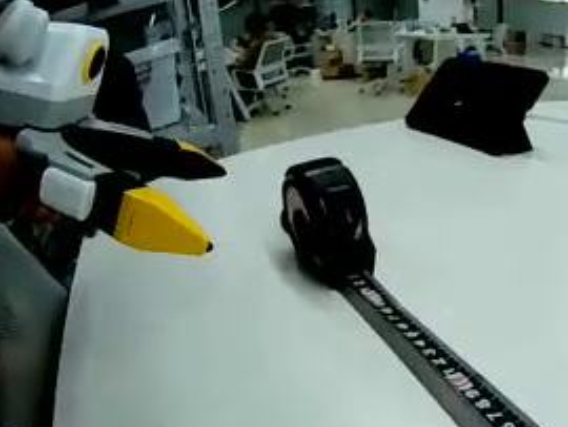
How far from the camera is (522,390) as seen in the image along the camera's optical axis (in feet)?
0.675

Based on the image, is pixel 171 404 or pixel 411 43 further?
pixel 411 43

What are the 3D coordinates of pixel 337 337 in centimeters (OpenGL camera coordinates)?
(3.4, -8.0, -27.8)

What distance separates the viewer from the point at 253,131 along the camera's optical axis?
380.5 centimetres

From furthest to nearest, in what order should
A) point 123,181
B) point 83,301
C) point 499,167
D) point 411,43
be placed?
point 411,43 → point 499,167 → point 83,301 → point 123,181

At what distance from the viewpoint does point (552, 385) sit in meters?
0.203

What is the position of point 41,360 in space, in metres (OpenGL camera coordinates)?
(-0.212, -0.112, -0.325)

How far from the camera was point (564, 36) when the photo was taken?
15.494ft

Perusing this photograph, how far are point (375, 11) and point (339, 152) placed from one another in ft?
18.817

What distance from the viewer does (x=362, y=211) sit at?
0.324 m

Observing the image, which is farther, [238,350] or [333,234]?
[333,234]

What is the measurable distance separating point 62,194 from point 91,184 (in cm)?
1.8

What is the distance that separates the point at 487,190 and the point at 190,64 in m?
1.408

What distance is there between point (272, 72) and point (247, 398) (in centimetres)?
428.8

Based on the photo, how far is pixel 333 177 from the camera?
1.067ft

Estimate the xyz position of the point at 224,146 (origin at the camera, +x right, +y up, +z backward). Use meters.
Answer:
(-0.162, 0.179, -1.172)

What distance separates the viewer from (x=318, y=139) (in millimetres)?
720

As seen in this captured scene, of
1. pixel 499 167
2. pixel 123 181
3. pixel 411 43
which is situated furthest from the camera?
pixel 411 43

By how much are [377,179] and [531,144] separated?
0.246 metres

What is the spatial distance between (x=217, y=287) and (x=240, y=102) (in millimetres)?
4026

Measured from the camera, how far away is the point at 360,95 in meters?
4.475

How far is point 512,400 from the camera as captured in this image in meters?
0.202

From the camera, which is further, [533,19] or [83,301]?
[533,19]
